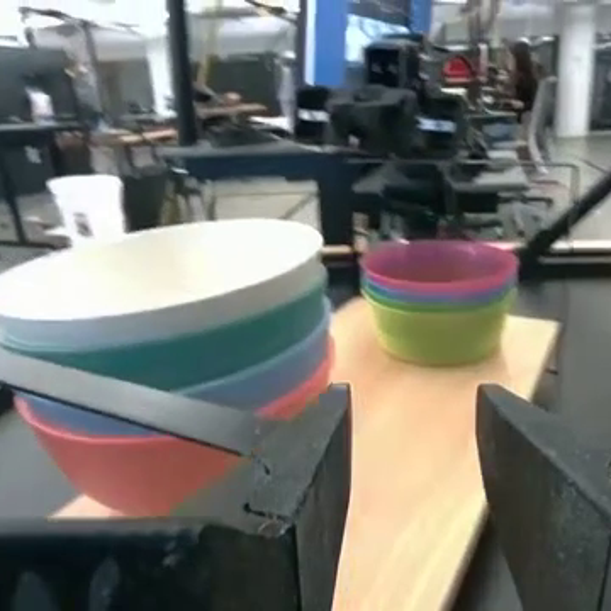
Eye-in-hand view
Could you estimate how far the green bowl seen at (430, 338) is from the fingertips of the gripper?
30.4 cm
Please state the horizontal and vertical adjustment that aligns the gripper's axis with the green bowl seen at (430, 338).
right: 3.8 cm, down: 10.4 cm
